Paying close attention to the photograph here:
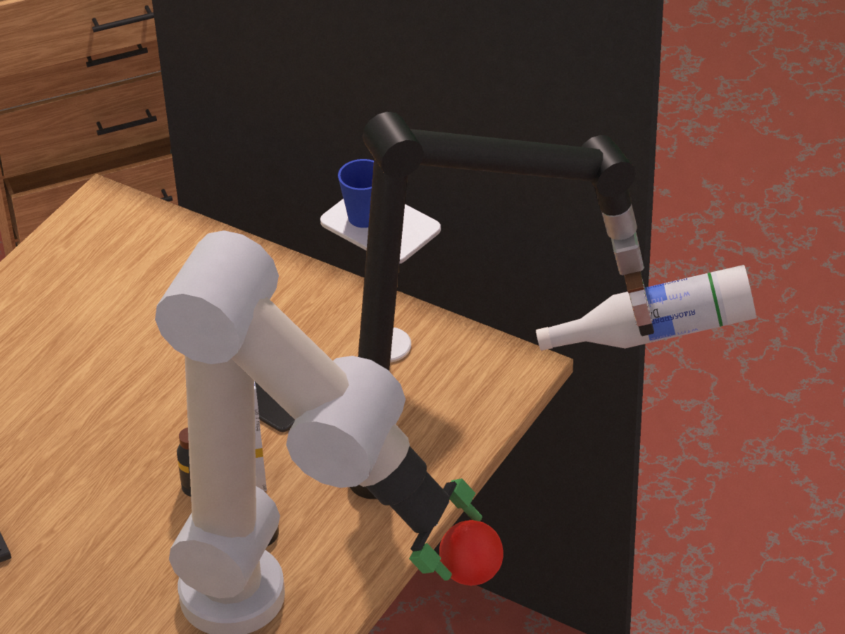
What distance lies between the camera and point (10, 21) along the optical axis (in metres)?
4.210

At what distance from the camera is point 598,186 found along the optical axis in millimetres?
3005

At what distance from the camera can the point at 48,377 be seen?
3393 millimetres

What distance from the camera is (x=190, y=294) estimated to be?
262.2 centimetres

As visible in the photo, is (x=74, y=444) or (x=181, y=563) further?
(x=74, y=444)

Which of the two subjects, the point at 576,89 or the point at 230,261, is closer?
the point at 230,261

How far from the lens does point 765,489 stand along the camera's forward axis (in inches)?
172.96

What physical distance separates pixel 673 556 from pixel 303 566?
132.5 cm

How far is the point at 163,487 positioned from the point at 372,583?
0.345 meters

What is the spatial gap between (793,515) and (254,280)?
6.353 feet

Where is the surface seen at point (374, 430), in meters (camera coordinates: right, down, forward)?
(-0.056, 0.132, 2.694)

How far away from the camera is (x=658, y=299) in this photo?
319.5 cm

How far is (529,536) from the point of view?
4.062 meters

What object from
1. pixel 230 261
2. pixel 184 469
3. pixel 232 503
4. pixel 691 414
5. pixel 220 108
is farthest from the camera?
pixel 691 414

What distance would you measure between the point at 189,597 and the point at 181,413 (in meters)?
0.377

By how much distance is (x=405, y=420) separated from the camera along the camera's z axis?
10.855 ft

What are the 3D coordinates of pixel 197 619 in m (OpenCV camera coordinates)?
(-0.293, 0.393, 3.020)
